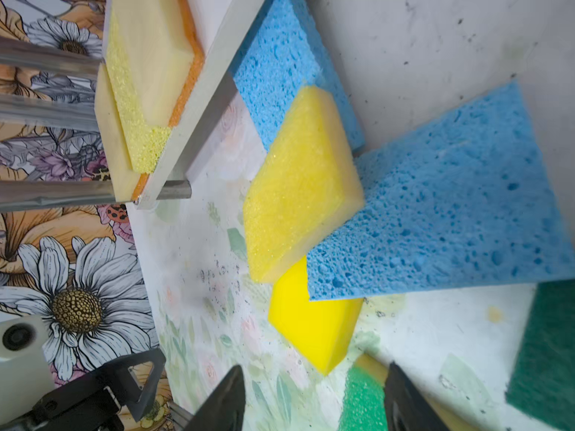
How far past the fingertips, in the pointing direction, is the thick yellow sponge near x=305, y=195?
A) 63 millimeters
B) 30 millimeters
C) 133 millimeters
A
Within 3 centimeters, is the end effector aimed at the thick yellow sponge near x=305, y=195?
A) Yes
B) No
B
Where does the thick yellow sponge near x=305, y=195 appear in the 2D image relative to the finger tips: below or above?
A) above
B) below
A
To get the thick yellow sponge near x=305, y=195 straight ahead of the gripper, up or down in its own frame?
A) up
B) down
A
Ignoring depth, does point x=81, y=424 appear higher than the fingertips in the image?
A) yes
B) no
B
